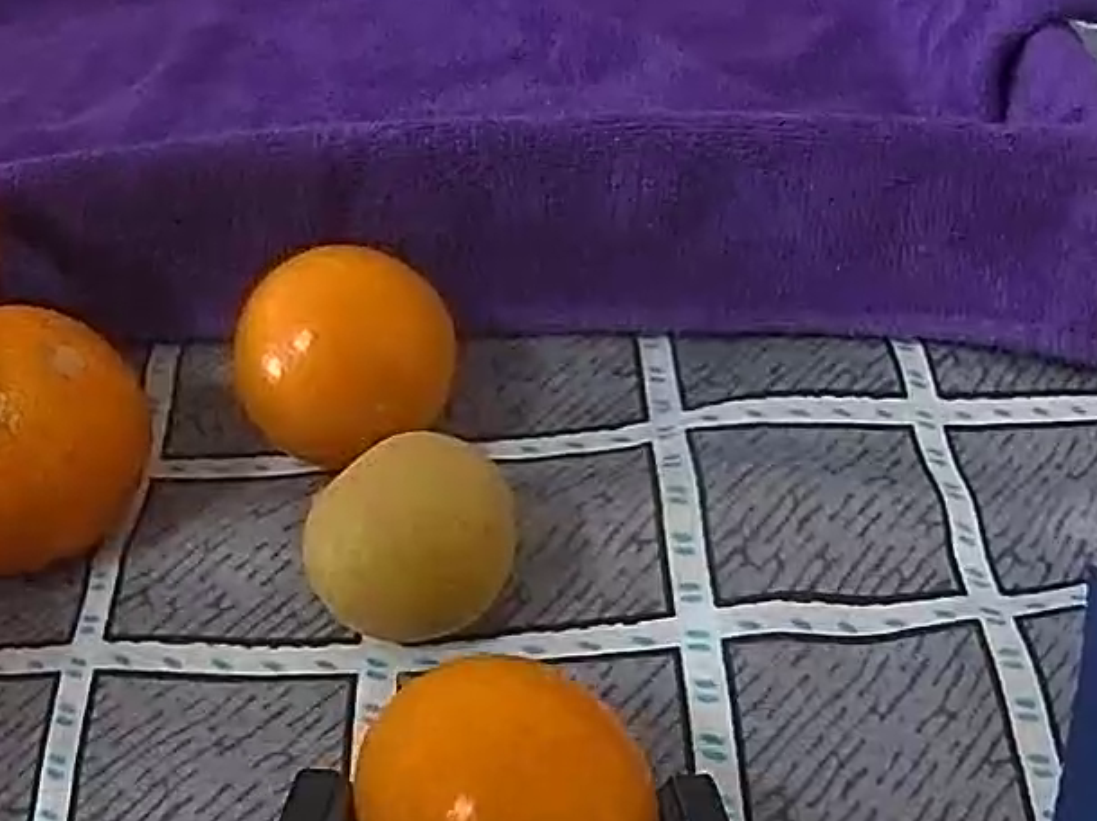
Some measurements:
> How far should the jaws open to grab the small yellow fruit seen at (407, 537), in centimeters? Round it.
My estimate is 3 cm.
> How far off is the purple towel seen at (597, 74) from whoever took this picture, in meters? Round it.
Roughly 0.23 m from the viewpoint.
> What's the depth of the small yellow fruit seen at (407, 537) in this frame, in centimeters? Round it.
It's 14 cm away.
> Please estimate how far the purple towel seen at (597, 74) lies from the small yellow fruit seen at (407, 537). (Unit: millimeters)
Close to 144 mm.
